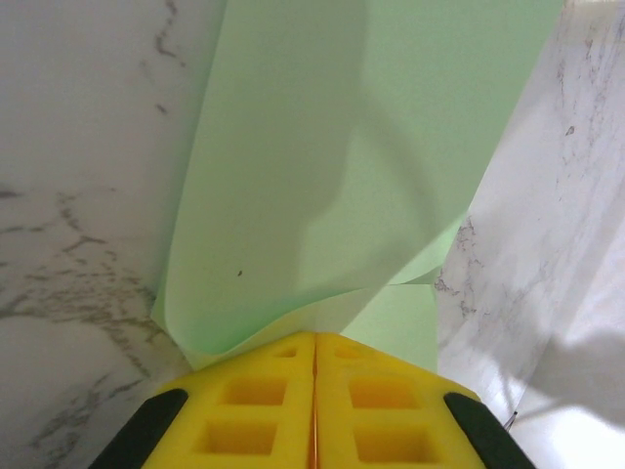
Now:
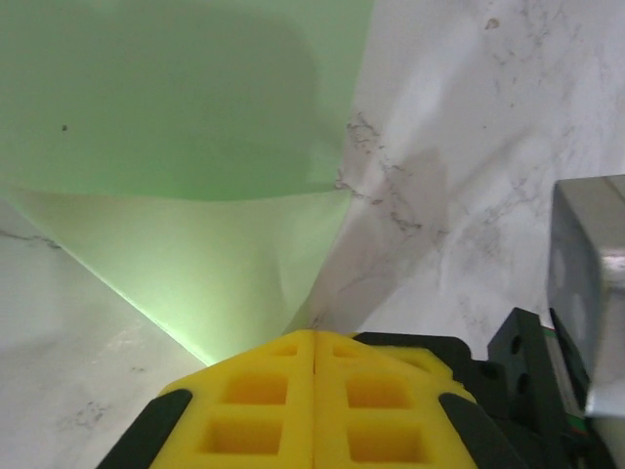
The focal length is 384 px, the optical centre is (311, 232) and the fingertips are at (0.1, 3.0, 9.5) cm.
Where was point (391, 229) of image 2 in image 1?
[457, 315]
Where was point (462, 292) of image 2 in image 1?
[482, 364]
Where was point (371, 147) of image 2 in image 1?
[467, 245]
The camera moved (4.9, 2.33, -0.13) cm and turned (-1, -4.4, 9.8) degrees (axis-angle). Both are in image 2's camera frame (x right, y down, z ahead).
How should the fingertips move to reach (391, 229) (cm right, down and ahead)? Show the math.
Match in image 1: (457, 315)
Lens distortion: small
Corrected for the turn = (457, 315) rotated by (1, 4.4, -9.8) degrees = (503, 281)
Disparity in x = 503 - 391 = 112 px
Pixels from centre = 503 - 311 = 192 px
Depth = (focal length × move right - pixels from centre × move ahead) / disparity = (384 × 4.9 - 192 × (-0.13)) / 112 = (1881.6 - (-24.96)) / 112 = 1906.56 / 112 = 17.0 cm
Right of the camera = (x - centre x) × depth / focal length = (391 - 311) × 17.0 / 384 = 3.5 cm
Down from the camera = (y - centre y) × depth / focal length = (229 - 232) × 17.0 / 384 = -0.1 cm
From the fingertips = (right, down, depth) - fingertips = (3.5, -0.1, 17.0) - (0.1, 3.0, 9.5) = (3.4, -3.1, 7.5) cm
Would the fingertips close on that exact spot? no
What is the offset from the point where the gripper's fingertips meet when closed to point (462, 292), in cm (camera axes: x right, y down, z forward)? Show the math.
Match in image 1: (482, 364)
Lens distortion: small
Corrected for the turn = (482, 364) rotated by (1, 4.4, -9.8) degrees = (538, 327)
Disparity in x = 538 - 462 = 76 px
Pixels from centre = 538 - 311 = 227 px
Depth = (focal length × move right - pixels from centre × move ahead) / disparity = (384 × 4.9 - 227 × (-0.13)) / 76 = (1881.6 - (-29.51)) / 76 = 1911.11 / 76 = 25.1 cm
Right of the camera = (x - centre x) × depth / focal length = (462 - 311) × 25.1 / 384 = 9.9 cm
Down from the camera = (y - centre y) × depth / focal length = (292 - 232) × 25.1 / 384 = 3.9 cm
From the fingertips = (right, down, depth) - fingertips = (9.9, 3.9, 25.1) - (0.1, 3.0, 9.5) = (9.8, 0.9, 15.6) cm
Would the fingertips close on that exact spot? no
